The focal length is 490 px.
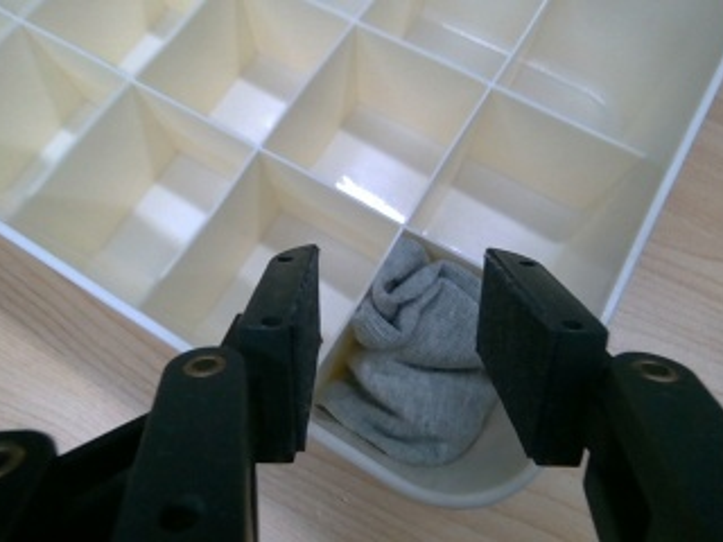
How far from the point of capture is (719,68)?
0.14 meters

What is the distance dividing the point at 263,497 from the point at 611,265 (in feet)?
0.47

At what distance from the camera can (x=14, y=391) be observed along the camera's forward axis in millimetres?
194

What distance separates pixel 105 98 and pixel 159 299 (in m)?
0.11

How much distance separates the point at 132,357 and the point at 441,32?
20.3cm

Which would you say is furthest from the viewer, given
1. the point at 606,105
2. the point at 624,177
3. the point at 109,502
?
the point at 606,105

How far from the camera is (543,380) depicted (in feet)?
0.25

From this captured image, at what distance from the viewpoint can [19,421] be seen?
190 mm

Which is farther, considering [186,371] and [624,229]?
[624,229]

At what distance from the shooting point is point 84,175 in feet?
0.59

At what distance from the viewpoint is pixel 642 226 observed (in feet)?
0.41

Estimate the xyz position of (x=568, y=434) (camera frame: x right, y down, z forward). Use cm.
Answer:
(3.3, 2.7, 7.9)

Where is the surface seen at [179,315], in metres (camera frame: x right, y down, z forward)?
(-0.066, 0.016, 0.176)

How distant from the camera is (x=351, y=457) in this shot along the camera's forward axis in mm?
111

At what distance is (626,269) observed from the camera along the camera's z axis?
12.1cm

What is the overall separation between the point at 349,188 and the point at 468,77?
0.219ft

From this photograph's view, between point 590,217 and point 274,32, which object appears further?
point 274,32

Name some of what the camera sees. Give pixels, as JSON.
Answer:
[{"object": "cream divider box", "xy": [611, 202]}]
